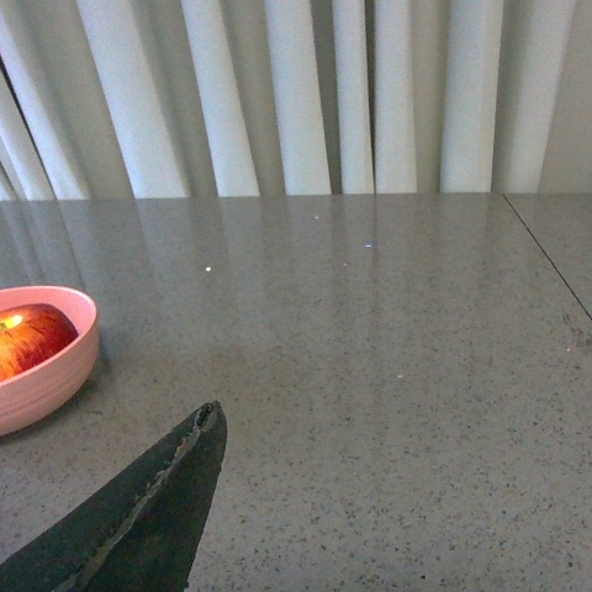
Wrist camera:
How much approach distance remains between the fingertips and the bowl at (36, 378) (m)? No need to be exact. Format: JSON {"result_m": 0.14}
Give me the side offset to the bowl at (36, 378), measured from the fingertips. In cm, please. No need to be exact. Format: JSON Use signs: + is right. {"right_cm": -20}
